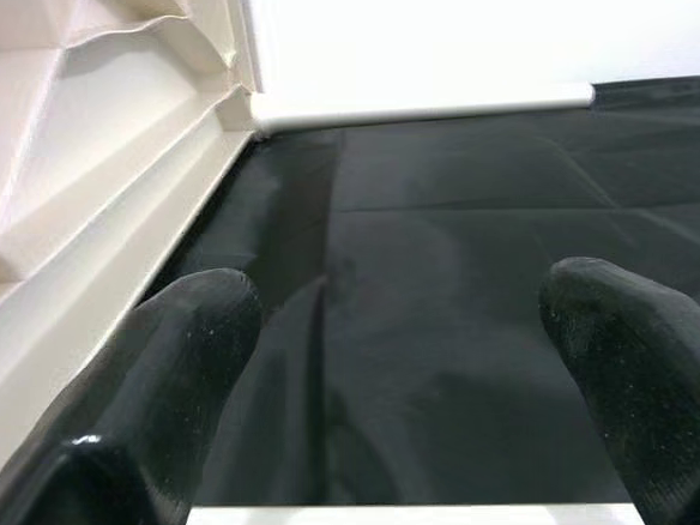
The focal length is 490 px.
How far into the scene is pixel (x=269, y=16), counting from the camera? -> roughly 55.9 centimeters
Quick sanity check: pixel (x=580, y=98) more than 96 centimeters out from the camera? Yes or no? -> no
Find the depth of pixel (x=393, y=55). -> roughly 58.1 centimeters
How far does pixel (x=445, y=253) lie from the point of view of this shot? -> roughly 29.5 centimeters
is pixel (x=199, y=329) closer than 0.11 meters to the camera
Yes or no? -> yes
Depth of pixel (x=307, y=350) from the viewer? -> roughly 22.9 centimeters
